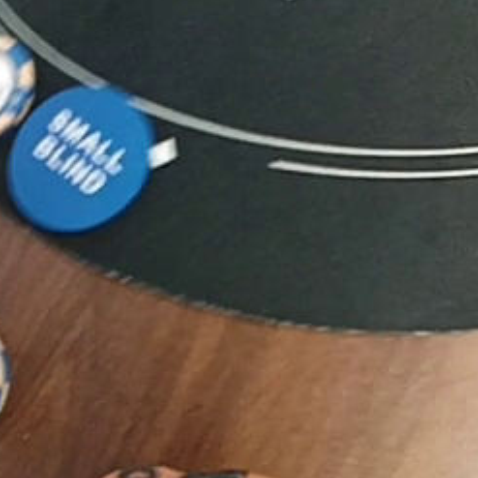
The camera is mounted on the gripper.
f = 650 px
Width-wise, the blue disc comes in at 4.8 centimeters.
From the viewpoint of this photo, the blue disc is 19.9 centimeters away.
